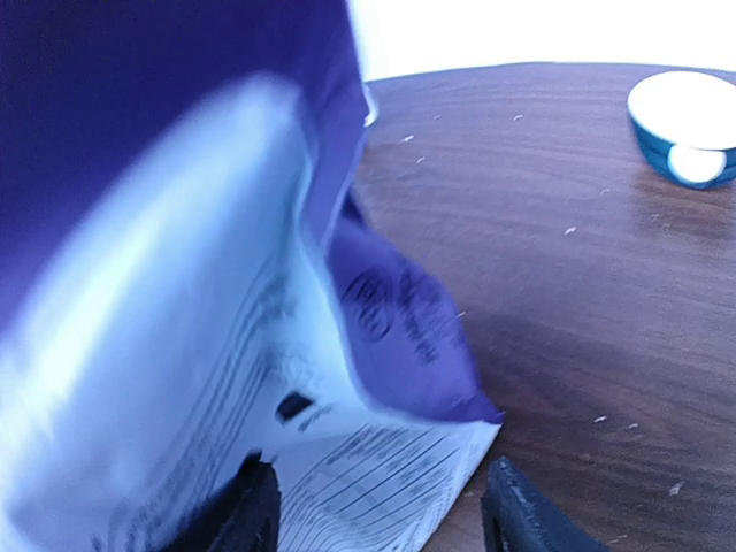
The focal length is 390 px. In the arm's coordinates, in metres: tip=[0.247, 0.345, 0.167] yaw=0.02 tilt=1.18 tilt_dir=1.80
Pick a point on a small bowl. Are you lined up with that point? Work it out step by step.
Small bowl: at (681, 109)
Going straight down, the gripper lands at: (498, 514)
Error right in the image ≈ 0.245 m
Error up in the image ≈ 0.248 m
Image right, in the arm's axes = (cos(yaw), sin(yaw)) = (cos(0.02), sin(0.02)) = (1.000, 0.020)
Image up, in the arm's axes = (-sin(yaw), cos(yaw)) = (-0.020, 1.000)
Move = error right * image right + error up * image up = 0.245 * (1.000, 0.020) + 0.248 * (-0.020, 1.000) = (0.240, 0.253) m
Goal = tip + move = (0.247, 0.345) + (0.240, 0.253) = (0.487, 0.598) m
Length of the move = sqrt(0.240^2 + 0.253^2) = 0.349 m
Lined up (within 0.02 m)? 0.349 >= 0.02, so no
